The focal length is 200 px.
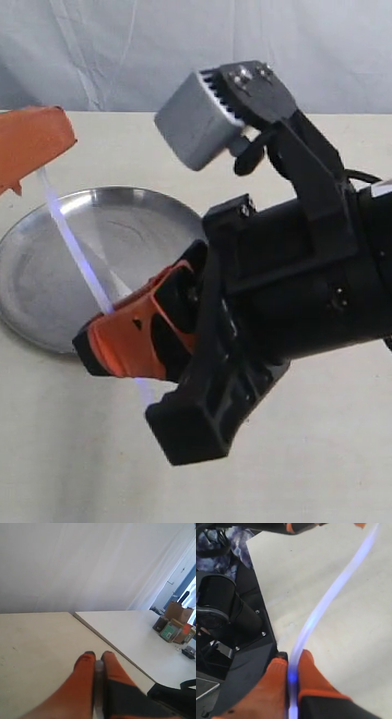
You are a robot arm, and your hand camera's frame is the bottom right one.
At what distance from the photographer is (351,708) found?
0.218 feet

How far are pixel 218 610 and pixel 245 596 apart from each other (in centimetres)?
94.4

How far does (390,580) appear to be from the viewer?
1.405 feet

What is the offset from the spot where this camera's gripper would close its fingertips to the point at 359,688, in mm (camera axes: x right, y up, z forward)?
(109, -83, 222)

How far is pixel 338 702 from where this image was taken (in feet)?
0.231

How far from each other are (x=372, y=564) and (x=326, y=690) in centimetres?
45.3

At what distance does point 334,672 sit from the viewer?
373 millimetres

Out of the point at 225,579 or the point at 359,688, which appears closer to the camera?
the point at 359,688

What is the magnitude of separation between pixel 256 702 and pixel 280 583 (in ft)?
1.704

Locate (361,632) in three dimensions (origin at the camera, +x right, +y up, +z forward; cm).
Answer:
(13.0, -2.2, 39.3)

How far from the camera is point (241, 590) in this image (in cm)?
132.6

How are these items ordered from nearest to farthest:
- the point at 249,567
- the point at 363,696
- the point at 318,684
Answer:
the point at 318,684
the point at 363,696
the point at 249,567

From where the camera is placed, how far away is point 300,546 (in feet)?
2.029

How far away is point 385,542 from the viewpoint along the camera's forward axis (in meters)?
0.486

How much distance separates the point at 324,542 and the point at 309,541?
54 mm

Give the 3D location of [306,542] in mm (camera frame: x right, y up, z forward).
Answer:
(40, 243, 615)

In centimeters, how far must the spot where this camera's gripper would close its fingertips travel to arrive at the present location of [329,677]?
27.0

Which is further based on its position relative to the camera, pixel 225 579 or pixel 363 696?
pixel 225 579

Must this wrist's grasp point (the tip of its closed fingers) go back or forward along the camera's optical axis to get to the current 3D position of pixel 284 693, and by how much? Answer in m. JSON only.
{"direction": "back", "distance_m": 0.044}

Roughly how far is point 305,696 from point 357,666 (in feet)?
1.030

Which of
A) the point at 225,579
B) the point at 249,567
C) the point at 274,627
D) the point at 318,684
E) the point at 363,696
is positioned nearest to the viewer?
the point at 318,684

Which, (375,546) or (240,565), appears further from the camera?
(240,565)

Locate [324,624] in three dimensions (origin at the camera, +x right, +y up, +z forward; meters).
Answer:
(0.066, -0.007, 0.436)

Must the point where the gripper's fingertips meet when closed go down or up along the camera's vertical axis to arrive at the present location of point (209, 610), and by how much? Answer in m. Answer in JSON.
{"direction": "up", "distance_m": 0.049}

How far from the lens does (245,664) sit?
18.34 inches

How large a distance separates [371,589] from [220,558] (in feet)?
3.492

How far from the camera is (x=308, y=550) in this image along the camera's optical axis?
0.588m
